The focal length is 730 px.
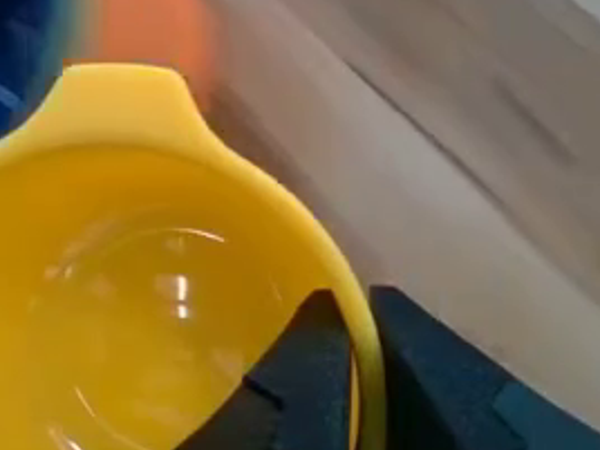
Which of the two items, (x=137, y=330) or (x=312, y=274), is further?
(x=137, y=330)

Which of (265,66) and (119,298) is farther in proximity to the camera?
(265,66)

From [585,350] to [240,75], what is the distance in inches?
4.37

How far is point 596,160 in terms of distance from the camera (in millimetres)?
152

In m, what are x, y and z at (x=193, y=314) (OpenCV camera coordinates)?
(-0.018, 0.015, 0.122)

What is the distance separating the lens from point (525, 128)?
0.160 m

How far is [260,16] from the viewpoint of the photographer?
0.196m

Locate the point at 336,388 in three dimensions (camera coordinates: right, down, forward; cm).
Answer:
(0.4, 1.6, 7.3)

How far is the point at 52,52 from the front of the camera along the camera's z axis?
0.497 feet

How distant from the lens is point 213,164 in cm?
9.3

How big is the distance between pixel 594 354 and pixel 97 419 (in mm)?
99

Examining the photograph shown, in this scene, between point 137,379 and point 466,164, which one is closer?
point 137,379

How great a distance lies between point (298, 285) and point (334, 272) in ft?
0.051

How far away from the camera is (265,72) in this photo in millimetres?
194

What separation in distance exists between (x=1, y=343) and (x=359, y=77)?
105 millimetres

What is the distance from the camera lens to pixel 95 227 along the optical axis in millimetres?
119

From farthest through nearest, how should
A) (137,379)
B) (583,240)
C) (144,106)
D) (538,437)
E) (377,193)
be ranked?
(377,193)
(583,240)
(137,379)
(144,106)
(538,437)

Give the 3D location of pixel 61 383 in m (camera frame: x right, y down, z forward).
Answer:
(-0.040, 0.026, 0.121)

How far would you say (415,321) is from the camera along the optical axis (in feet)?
0.305

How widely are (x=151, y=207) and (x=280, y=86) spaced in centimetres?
8.3

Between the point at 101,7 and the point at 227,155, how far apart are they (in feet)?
0.268

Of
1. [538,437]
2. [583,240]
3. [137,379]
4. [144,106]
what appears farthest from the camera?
[583,240]

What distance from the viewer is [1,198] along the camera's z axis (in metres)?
0.102
